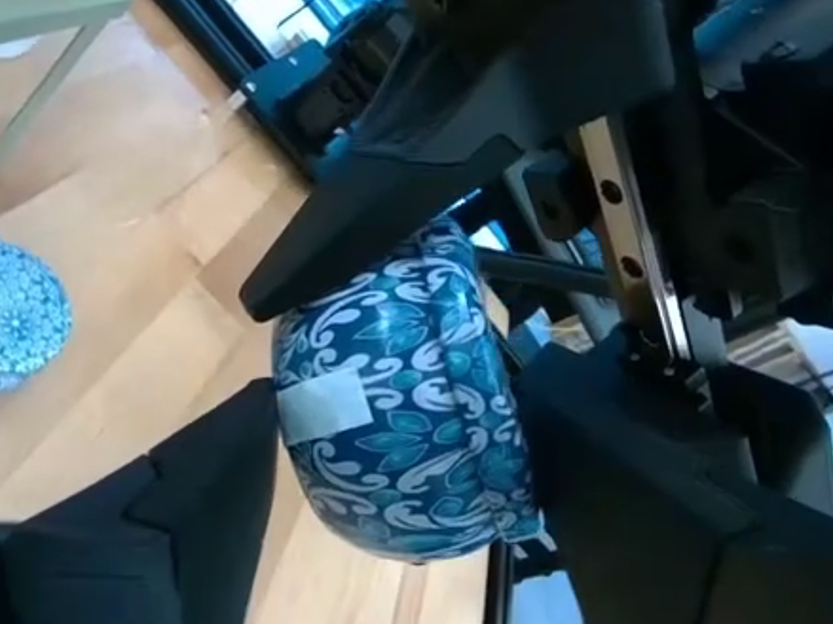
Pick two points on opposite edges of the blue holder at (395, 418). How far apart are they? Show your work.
True span ≈ 4.9 cm
Edge pixels: (359, 275), (438, 559)
Apparent span = √((438 − 359)² + (559 − 275)²) = 295 px
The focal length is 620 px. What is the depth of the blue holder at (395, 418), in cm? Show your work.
Distance = focal length × true span ÷ apparent span = 620 × 4.9 ÷ 295 = 10.3 cm
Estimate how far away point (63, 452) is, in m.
0.280
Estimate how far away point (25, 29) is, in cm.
20.4
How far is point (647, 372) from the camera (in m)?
0.163
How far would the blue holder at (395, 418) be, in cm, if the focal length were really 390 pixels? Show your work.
Distance = focal length × true span ÷ apparent span = 390 × 4.9 ÷ 295 = 6.5 cm
